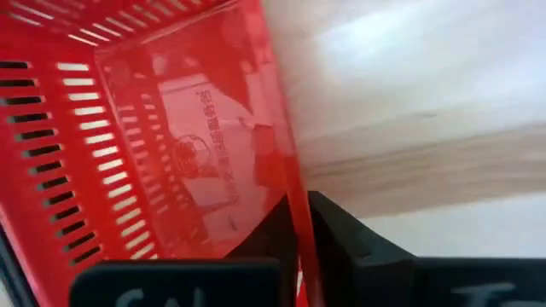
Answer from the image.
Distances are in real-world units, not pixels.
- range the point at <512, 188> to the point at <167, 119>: 16.9 centimetres
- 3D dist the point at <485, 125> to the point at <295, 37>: 9.1 centimetres
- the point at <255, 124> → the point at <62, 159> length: 9.6 centimetres
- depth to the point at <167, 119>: 15.2 centimetres
